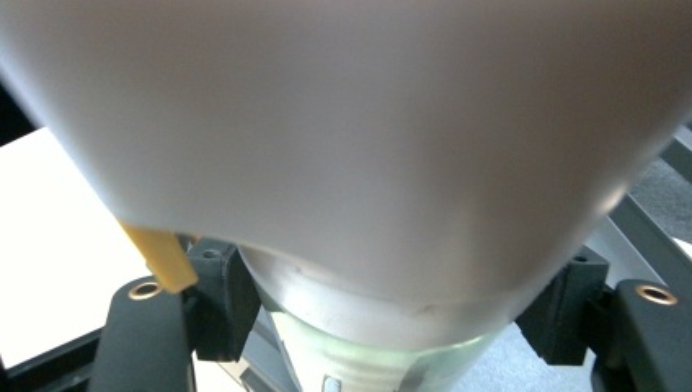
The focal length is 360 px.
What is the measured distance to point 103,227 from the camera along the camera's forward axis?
0.375 m

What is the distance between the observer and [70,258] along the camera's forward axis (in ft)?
1.137

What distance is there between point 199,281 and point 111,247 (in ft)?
1.175

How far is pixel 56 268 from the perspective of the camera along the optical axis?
0.338m

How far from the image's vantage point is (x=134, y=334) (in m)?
0.056

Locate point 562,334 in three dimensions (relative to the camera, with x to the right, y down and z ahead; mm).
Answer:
(45, 29, 73)

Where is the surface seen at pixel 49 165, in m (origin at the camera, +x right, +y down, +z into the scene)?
(-0.370, -0.037, 0.440)

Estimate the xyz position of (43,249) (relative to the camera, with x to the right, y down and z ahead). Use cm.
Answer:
(-30.2, 5.3, 35.2)

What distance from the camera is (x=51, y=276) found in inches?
13.09

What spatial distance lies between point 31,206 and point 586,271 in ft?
1.674

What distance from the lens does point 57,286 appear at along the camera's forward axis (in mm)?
326

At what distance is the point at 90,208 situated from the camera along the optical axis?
15.48 inches

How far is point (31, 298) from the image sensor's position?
1.035 ft

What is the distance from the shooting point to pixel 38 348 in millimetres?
287

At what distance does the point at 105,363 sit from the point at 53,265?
384 millimetres

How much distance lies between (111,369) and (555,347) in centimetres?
8.1
